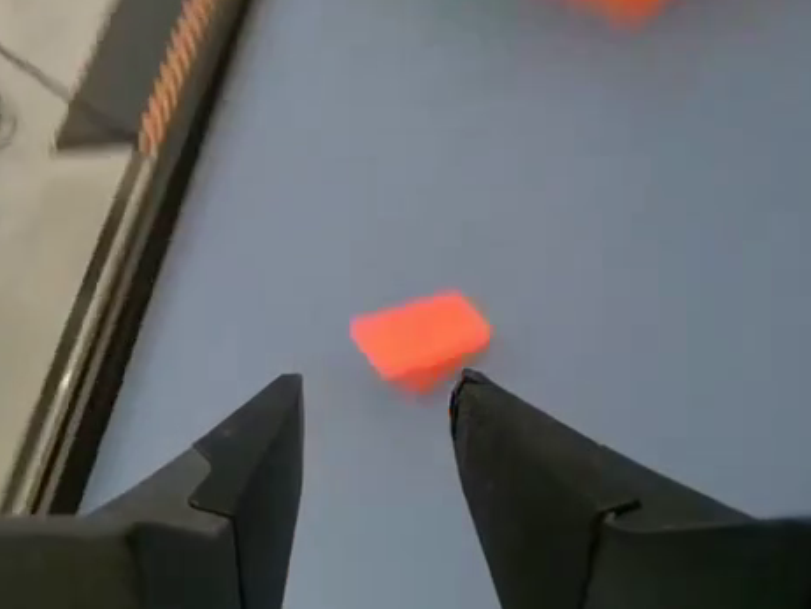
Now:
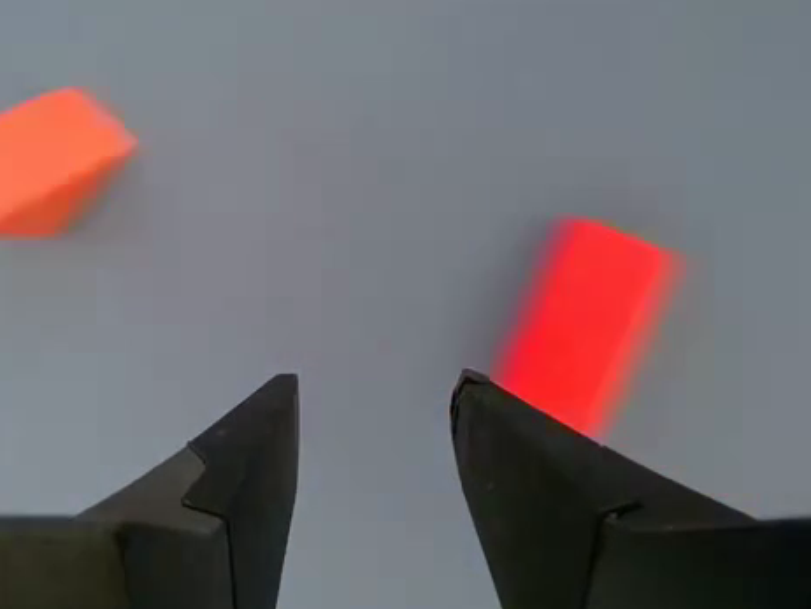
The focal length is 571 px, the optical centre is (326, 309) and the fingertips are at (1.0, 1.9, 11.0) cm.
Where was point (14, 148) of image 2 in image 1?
[424, 325]
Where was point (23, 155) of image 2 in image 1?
[429, 330]
